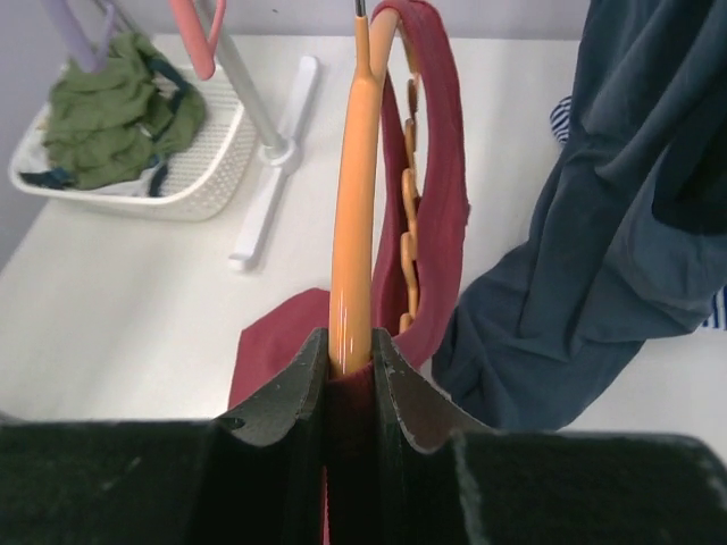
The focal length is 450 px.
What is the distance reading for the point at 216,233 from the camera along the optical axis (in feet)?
2.040

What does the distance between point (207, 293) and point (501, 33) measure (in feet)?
1.882

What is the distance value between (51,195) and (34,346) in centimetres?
21.0

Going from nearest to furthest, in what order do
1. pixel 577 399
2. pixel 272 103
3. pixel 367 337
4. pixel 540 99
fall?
pixel 367 337
pixel 577 399
pixel 540 99
pixel 272 103

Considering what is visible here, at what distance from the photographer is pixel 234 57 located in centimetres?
48.4

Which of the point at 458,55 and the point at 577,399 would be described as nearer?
the point at 577,399

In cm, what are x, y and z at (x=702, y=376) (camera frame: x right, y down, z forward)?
(32.3, 9.5, 41.9)

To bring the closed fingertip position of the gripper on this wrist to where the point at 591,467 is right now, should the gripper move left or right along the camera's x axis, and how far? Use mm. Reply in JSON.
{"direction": "right", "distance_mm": 20}

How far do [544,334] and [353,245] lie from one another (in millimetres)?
380

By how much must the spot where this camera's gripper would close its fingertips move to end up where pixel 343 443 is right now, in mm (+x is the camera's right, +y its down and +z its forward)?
(-1, 20, -43)

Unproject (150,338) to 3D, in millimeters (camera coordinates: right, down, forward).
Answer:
(-275, 81, 573)

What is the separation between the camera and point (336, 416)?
108mm

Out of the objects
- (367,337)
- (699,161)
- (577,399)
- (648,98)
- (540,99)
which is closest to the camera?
(367,337)

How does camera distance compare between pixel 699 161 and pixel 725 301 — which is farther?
pixel 725 301

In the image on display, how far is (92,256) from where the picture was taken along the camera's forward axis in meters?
0.656

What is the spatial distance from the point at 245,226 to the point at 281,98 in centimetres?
25.1

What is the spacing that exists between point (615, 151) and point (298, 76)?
48.6 centimetres

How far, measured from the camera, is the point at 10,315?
64.3 centimetres

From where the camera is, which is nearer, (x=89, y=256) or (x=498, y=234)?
(x=498, y=234)

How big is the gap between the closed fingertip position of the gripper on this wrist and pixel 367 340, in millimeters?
32

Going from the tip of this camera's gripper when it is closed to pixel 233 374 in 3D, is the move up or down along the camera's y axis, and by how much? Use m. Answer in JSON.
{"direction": "down", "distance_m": 0.096}

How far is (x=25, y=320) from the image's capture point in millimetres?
631

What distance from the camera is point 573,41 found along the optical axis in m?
0.633

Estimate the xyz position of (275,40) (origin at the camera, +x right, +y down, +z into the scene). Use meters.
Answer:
(-0.155, -0.416, 0.778)

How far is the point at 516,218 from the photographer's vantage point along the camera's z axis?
53.2cm

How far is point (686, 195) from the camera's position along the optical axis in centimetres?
26.9

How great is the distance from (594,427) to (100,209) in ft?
2.345
